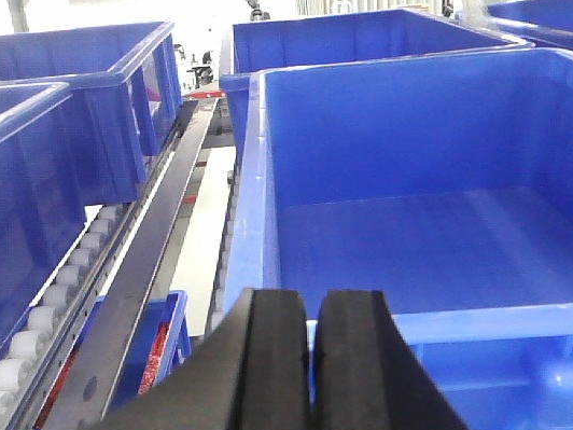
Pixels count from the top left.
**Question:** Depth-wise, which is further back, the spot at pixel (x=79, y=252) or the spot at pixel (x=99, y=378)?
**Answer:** The spot at pixel (x=79, y=252).

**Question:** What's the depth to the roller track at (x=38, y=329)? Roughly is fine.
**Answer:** 49 centimeters.

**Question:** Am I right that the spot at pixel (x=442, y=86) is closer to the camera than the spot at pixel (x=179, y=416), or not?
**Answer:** No.

